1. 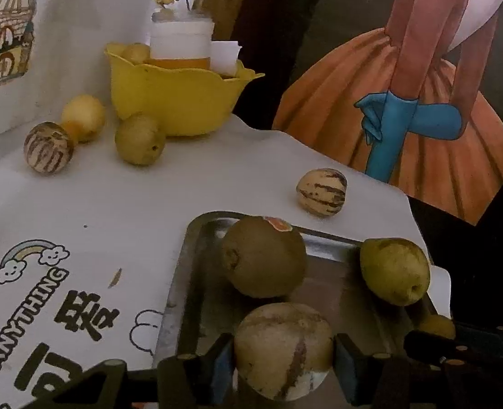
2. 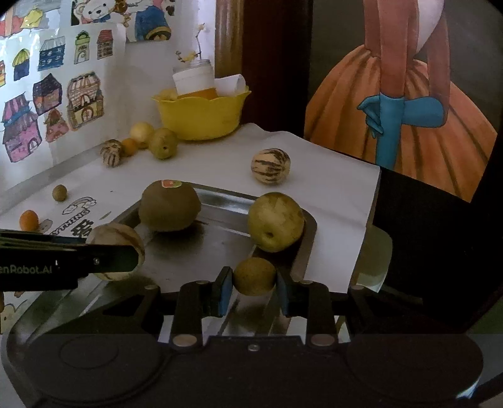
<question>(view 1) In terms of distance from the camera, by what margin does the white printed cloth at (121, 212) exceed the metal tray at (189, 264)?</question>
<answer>roughly 4.9 cm</answer>
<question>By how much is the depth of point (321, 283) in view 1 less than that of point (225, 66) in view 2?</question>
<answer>22.4 cm</answer>
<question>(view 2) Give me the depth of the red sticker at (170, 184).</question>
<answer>roughly 22.1 cm</answer>
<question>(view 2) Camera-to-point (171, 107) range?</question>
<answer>roughly 37.1 cm</answer>
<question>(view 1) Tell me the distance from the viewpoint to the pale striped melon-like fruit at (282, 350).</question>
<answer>roughly 12.3 cm</answer>
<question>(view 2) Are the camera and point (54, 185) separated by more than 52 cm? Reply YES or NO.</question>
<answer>NO</answer>
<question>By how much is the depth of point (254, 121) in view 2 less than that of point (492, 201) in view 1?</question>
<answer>12.2 cm</answer>
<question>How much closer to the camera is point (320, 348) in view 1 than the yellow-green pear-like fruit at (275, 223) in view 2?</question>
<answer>6.1 cm</answer>
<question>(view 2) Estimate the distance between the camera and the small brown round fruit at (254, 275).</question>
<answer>roughly 13.2 cm</answer>
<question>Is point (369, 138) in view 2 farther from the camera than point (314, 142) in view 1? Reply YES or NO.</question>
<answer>NO</answer>
